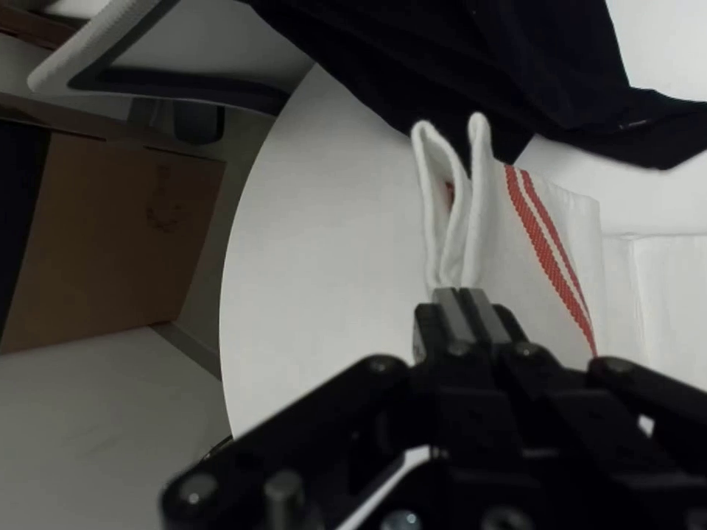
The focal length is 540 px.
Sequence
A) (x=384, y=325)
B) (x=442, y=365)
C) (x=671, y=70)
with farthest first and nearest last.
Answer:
1. (x=384, y=325)
2. (x=671, y=70)
3. (x=442, y=365)

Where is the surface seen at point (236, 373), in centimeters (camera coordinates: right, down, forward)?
(-16.4, 15.2, 75.5)

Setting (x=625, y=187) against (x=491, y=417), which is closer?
(x=491, y=417)

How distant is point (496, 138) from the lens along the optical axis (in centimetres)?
55.5

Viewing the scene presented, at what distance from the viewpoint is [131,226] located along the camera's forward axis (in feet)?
4.645

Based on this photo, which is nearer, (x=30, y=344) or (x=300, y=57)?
(x=300, y=57)

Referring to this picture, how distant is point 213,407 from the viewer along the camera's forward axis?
1.436 metres

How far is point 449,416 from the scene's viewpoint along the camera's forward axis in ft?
0.321

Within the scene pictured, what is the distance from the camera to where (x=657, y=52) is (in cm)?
50.0

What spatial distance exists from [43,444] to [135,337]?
530mm

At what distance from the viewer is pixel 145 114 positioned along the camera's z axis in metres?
1.733

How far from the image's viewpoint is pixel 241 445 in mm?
95

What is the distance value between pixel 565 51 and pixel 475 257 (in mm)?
434

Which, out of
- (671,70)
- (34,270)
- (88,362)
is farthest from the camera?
(88,362)

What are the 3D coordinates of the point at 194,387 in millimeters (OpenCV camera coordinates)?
(-438, 338, 1489)

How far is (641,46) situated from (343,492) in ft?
1.781

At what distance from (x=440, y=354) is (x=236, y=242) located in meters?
0.643

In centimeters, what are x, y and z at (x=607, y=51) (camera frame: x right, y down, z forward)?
(24.0, -20.2, 51.0)

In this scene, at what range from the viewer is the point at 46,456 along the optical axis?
1074 millimetres

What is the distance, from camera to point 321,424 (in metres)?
0.100

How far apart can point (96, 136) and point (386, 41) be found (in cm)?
105.8

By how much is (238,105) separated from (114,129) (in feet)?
3.227
